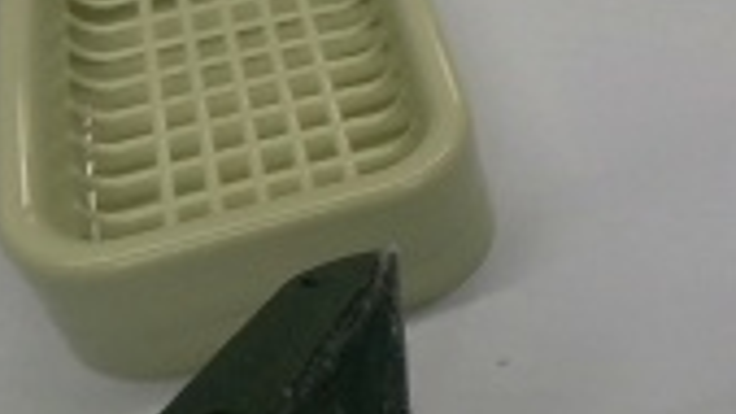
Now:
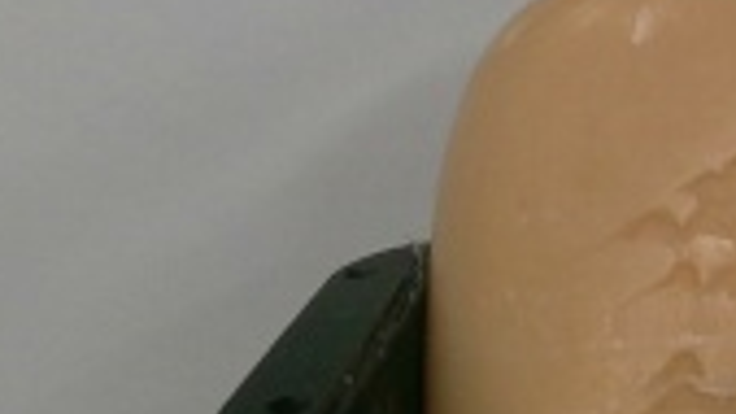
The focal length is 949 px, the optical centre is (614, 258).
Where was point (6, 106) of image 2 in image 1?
[671, 7]
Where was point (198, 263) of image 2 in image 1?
out of view
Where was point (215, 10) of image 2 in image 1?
out of view
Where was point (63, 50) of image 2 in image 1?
out of view
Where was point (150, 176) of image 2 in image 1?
out of view
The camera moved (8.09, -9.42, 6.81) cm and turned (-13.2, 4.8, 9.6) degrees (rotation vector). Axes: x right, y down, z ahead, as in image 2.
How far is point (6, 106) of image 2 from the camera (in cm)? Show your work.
Same point in image 1: (671, 7)
Lens distortion: small
Corrected for the turn = (671, 7) rotated by (13.2, -4.8, -9.6) degrees = (527, -246)
Disparity in x = 527 - 6 = 521 px
Pixels from centre = 527 - 614 = -87 px
Depth = (focal length · move right - pixels from centre · move ahead) / disparity = (949 · 8.09 - (-87) · 6.81) / 521 = (7677.41 - (-592.47)) / 521 = 8269.88 / 521 = 15.9 cm
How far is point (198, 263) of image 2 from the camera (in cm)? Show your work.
Same point in image 1: out of view, so can't triangulate
Depth by eye ≈ 14.6 cm
